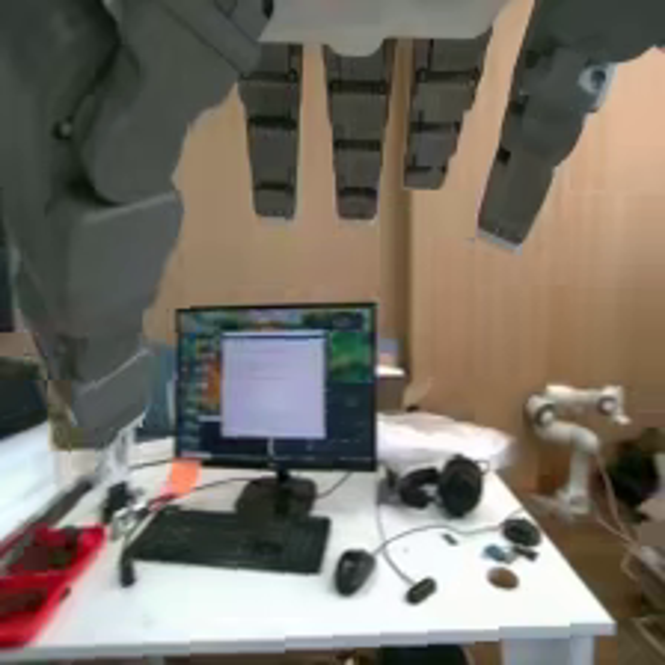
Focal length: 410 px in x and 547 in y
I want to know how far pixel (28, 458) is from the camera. 1.16 meters, roughly.
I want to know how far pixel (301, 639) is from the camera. 0.70 meters, roughly.
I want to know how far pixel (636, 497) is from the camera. 2.55 meters, roughly.
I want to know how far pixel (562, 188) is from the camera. 2.58 meters, roughly.
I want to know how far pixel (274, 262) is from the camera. 2.75 meters, roughly.
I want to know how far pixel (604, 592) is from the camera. 1.93 meters, roughly.
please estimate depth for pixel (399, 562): 0.86 meters from the camera.
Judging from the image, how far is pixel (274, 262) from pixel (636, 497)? They're about 2.59 meters apart.
